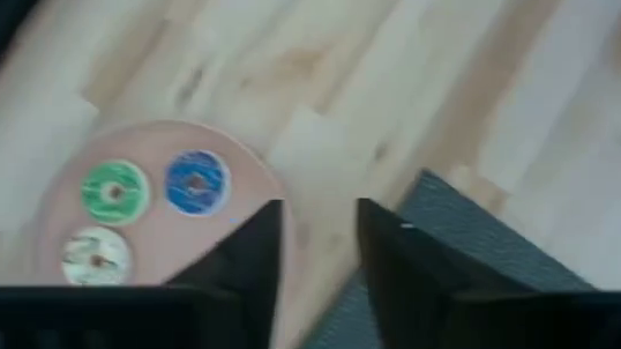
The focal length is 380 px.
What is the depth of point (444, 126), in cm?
29.3
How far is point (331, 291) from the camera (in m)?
0.290
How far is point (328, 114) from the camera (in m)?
0.295
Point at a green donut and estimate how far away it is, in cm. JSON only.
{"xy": [114, 184], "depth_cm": 27.4}
